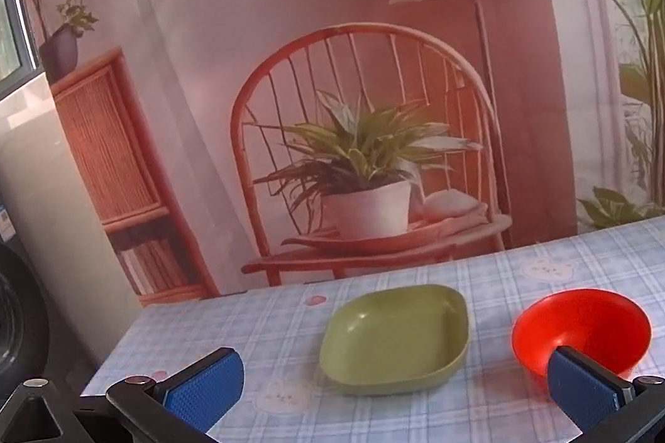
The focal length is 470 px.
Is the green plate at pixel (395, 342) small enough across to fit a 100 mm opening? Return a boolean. false
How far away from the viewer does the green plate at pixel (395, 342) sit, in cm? ~48.6 cm
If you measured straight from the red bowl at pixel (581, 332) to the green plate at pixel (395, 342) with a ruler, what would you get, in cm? ~19.0 cm
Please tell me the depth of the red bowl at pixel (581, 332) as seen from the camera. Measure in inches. ~16.1 in
